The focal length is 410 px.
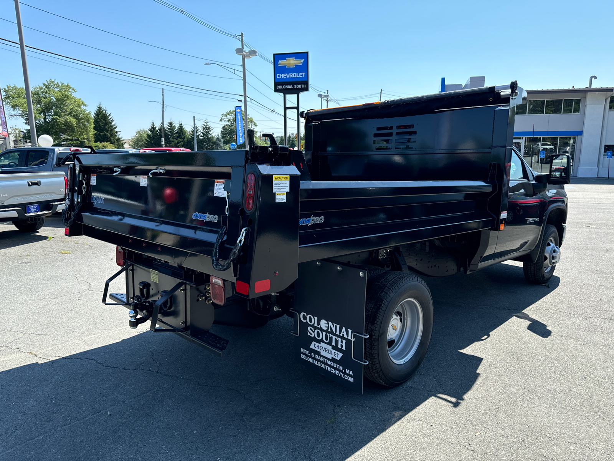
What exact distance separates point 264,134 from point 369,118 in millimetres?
2712

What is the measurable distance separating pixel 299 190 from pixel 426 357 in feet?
7.67

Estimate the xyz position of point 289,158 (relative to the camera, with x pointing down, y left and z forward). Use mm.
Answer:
(-411, 98, 2363)

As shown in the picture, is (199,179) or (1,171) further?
(1,171)

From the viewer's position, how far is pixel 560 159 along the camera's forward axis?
5219 millimetres

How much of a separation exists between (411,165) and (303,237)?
8.21ft

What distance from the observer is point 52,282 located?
599cm

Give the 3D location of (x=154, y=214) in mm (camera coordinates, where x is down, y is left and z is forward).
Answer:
(-120, 1115, 3031)

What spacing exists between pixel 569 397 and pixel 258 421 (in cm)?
237

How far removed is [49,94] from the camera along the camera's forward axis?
6656 cm

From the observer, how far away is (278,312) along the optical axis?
3438mm

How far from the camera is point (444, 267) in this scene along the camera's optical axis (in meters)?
4.34

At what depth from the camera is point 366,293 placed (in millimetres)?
2965

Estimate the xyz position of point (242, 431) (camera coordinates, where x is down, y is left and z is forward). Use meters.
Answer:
(1.32, 0.42, 2.71)

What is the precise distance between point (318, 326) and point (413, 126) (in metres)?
2.56

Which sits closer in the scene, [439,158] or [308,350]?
[308,350]

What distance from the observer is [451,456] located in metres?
2.50

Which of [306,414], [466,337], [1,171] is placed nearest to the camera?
[306,414]

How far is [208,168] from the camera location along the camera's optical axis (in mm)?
2541

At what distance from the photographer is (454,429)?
277 cm

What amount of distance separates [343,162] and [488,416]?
3.17 metres

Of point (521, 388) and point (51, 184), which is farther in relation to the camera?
point (51, 184)

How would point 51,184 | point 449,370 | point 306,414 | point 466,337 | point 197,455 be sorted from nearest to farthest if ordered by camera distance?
point 197,455 < point 306,414 < point 449,370 < point 466,337 < point 51,184
